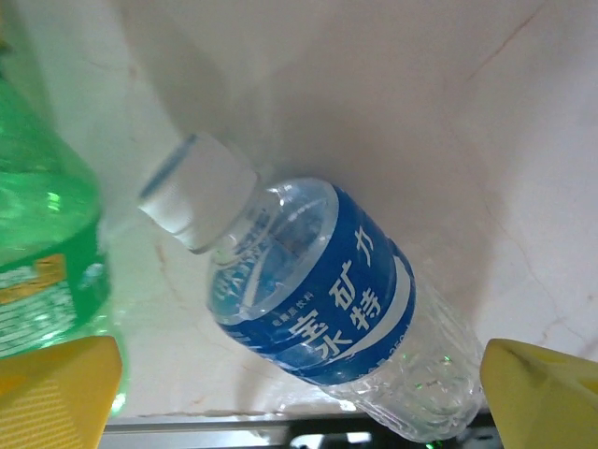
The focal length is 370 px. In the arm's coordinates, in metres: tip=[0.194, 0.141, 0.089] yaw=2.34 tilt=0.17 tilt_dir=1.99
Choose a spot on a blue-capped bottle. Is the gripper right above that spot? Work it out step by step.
Blue-capped bottle: at (312, 289)
Spot straight below the gripper: (295, 323)
Gap right in the picture ≈ 0.005 m
Gap up in the picture ≈ 0.010 m
Picture right, in the arm's axes = (cos(yaw), sin(yaw)) = (cos(2.34), sin(2.34)) = (-0.696, 0.718)
Picture up, in the arm's axes = (-sin(yaw), cos(yaw)) = (-0.718, -0.696)
Move = gap right · picture right + gap up · picture up = 0.005 · (-0.696, 0.718) + 0.010 · (-0.718, -0.696) = (-0.011, -0.003) m
Goal = tip + move = (0.194, 0.141) + (-0.011, -0.003) = (0.183, 0.138) m
Distance to move = √((-0.011)² + (-0.003)²) = 0.011 m
Lined up (within 0.02 m)? 0.011 < 0.02, so yes
